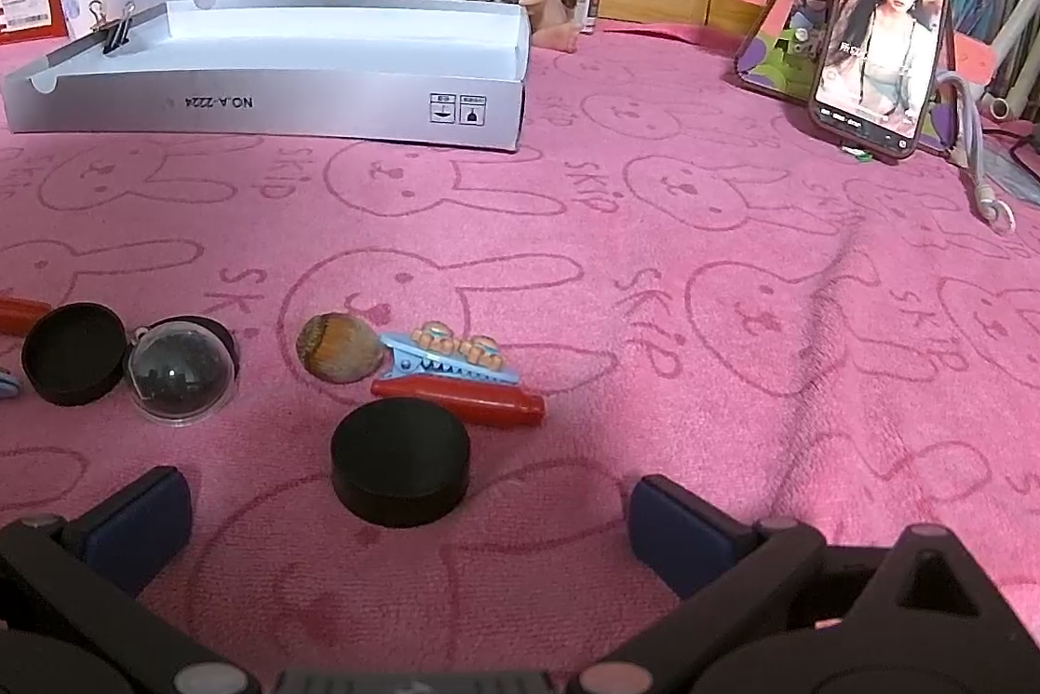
<question>Looking from the bottom of the picture upward, is the nut @ (341, 347) seen earlier than the black puck?</question>
<answer>no</answer>
<question>If the nut @ (341, 347) were knocked straight sideways toward the farther of the photo's left and right edges, which edge would it head for, left or right?</question>
<answer>right</answer>
